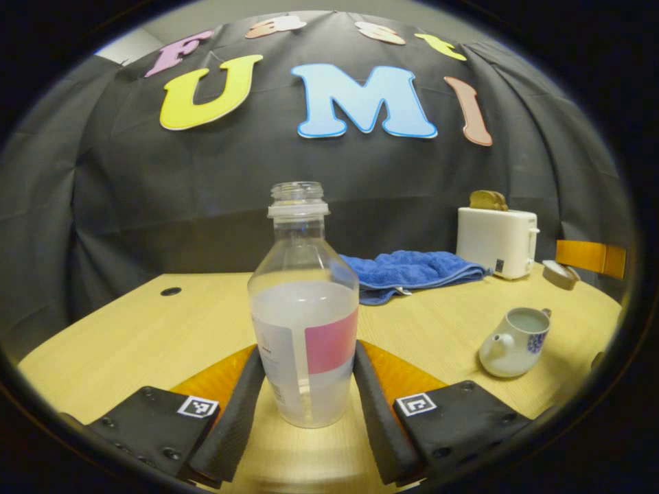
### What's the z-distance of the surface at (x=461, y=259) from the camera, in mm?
around 461 mm

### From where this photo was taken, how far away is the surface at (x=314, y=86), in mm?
around 437 mm

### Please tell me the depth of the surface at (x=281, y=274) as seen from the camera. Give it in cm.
around 10.0 cm

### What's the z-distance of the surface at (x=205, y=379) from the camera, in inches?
around 3.2 in

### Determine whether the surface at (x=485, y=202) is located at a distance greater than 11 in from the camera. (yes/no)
yes

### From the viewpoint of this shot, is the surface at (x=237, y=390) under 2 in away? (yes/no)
no

